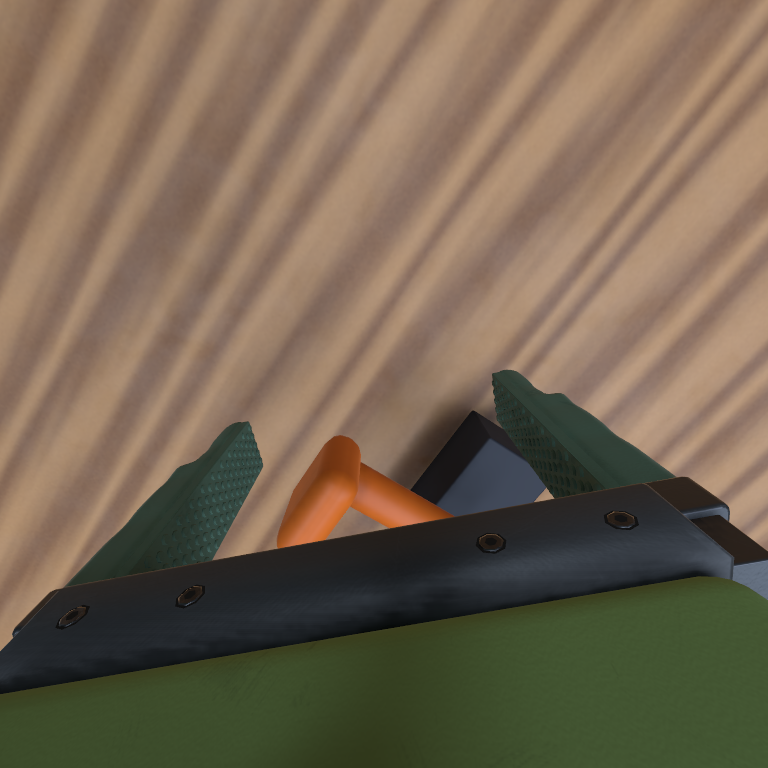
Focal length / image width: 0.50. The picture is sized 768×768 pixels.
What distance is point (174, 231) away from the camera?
0.942ft

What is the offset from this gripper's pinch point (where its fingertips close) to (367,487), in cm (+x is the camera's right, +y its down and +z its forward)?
(-0.5, 4.3, 4.7)

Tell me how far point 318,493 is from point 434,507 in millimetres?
92

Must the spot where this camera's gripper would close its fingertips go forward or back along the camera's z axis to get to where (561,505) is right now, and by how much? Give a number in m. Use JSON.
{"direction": "back", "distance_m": 0.115}

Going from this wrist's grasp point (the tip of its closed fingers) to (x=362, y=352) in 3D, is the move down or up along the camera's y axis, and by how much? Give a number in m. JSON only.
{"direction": "up", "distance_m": 0.042}

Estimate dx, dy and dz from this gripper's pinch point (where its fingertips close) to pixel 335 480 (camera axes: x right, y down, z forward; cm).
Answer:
(-1.8, 2.7, -0.1)

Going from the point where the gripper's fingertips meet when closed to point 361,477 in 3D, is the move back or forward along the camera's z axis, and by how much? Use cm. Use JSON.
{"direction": "forward", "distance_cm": 4.7}

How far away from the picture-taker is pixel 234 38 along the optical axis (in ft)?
0.83

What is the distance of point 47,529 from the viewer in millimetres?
360

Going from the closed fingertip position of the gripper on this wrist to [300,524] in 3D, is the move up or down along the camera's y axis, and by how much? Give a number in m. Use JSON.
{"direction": "down", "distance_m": 0.048}

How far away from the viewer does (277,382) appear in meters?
0.32

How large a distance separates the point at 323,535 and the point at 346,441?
1.97 inches

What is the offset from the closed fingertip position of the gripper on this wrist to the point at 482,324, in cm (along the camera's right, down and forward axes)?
(8.0, -6.3, 12.5)

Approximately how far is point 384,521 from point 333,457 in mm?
63

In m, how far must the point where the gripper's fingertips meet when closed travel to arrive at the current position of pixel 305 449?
0.17

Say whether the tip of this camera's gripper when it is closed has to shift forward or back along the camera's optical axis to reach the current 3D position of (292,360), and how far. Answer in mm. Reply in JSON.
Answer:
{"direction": "forward", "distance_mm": 132}

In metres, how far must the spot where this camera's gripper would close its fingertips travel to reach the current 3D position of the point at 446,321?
0.15

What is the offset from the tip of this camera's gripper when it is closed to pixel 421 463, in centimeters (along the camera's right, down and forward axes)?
(3.7, 5.1, 16.1)

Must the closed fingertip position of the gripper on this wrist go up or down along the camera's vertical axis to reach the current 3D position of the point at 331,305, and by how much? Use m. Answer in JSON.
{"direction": "up", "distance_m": 0.076}

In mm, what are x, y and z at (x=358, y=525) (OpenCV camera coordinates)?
(-23, 128, 363)
